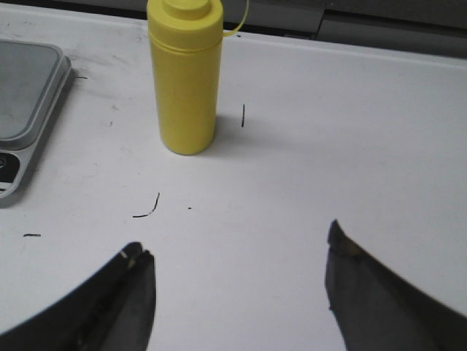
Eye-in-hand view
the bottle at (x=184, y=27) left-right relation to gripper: Left
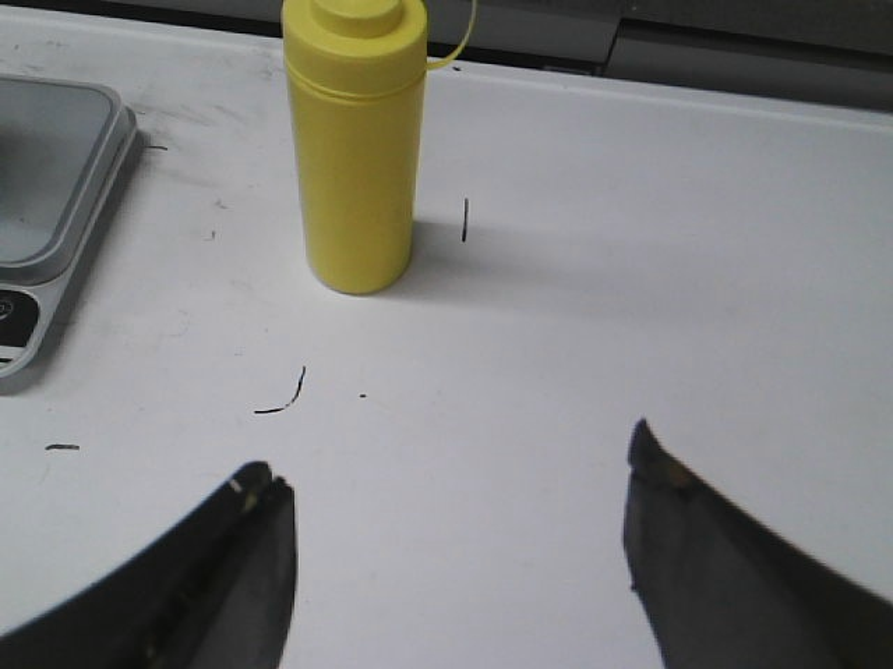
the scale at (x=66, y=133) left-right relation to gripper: Left
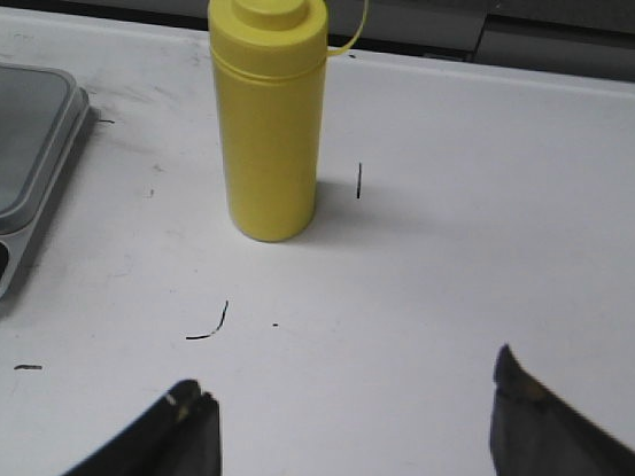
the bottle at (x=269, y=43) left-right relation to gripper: Left
